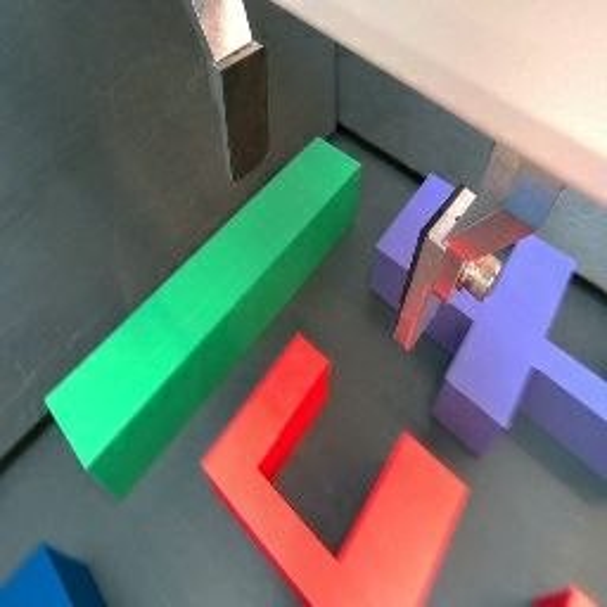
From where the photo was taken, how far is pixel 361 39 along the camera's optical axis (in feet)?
0.231

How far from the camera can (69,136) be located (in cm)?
16.8

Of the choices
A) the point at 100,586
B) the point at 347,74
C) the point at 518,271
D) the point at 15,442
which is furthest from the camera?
the point at 347,74

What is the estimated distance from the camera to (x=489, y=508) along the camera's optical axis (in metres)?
0.180

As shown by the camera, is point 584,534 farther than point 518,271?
No

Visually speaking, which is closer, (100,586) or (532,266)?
(100,586)

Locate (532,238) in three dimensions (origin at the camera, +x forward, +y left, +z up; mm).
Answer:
(221, -142, 31)

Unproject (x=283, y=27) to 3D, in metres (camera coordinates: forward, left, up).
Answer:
(0.237, 0.008, 0.134)

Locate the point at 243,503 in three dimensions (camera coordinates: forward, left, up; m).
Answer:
(0.153, 0.022, -0.061)

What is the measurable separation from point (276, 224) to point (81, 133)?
0.103m

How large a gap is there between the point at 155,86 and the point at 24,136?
2.47 inches

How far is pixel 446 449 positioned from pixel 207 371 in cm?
13.0

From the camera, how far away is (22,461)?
0.192 m

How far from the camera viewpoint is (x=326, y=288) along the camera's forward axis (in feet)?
0.800

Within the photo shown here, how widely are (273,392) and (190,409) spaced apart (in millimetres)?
53

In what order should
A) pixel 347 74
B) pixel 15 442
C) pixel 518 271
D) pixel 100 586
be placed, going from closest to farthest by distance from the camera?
1. pixel 100 586
2. pixel 15 442
3. pixel 518 271
4. pixel 347 74

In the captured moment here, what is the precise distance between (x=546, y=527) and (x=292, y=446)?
125 millimetres

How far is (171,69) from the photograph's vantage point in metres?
0.193

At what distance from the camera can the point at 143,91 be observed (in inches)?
7.32

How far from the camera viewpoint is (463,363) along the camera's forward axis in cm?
18.2

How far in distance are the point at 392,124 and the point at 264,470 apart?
0.221m

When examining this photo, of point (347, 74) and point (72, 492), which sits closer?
point (72, 492)

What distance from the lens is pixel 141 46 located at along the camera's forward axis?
0.579ft
